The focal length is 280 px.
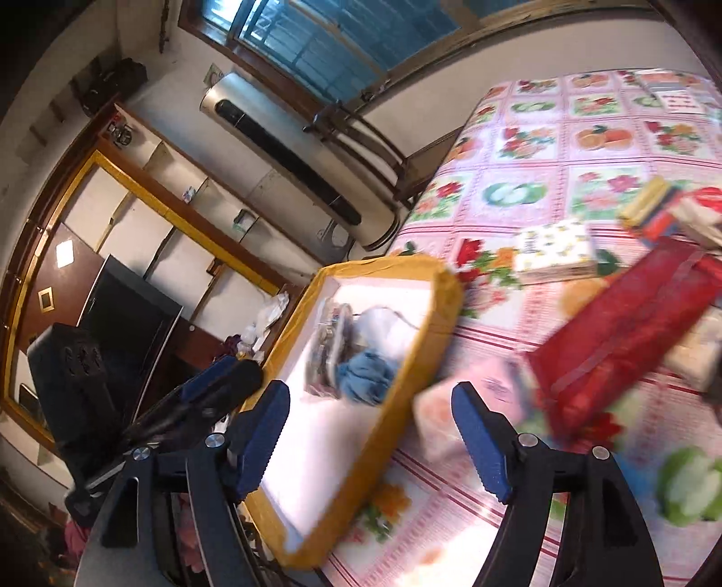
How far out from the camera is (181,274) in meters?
1.636

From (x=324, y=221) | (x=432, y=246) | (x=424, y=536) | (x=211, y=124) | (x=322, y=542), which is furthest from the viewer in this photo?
(x=324, y=221)

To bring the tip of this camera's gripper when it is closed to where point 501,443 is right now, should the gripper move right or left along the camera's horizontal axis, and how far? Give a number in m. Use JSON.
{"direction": "right", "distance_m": 0.040}

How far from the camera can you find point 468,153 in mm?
373

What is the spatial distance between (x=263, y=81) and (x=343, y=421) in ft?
7.190

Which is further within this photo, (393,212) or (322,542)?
(393,212)

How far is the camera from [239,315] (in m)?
1.925

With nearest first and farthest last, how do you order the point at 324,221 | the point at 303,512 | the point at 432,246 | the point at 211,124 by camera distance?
the point at 303,512
the point at 432,246
the point at 211,124
the point at 324,221

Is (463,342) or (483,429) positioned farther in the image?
(463,342)

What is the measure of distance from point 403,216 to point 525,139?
6.024ft

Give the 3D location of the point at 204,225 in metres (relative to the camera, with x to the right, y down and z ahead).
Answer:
(-1.120, -0.582, 1.603)

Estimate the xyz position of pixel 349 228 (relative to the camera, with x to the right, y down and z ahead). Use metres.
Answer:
(-0.136, -0.620, 2.021)

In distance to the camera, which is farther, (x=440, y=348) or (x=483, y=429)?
(x=440, y=348)

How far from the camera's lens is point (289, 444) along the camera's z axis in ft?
1.004

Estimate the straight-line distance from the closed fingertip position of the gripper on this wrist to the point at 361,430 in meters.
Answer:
0.145

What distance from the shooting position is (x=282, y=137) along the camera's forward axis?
1481 millimetres

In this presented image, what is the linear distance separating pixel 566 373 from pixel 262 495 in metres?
0.346

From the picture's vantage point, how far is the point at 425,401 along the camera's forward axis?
0.200 meters

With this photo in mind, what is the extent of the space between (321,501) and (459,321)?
0.224 metres

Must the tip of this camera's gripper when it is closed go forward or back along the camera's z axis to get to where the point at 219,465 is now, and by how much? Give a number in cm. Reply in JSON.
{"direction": "back", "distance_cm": 6.4}

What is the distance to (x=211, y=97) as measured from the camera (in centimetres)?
116.9

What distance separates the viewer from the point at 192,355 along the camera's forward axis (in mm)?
1715

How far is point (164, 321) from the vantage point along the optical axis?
4.905 feet

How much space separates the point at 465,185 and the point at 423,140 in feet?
4.532

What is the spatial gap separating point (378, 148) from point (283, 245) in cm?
110.0

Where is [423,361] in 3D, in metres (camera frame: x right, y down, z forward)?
(0.044, 0.040, 0.216)

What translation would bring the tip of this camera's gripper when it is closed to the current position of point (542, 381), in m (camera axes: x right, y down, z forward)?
(0.117, 0.011, 0.028)
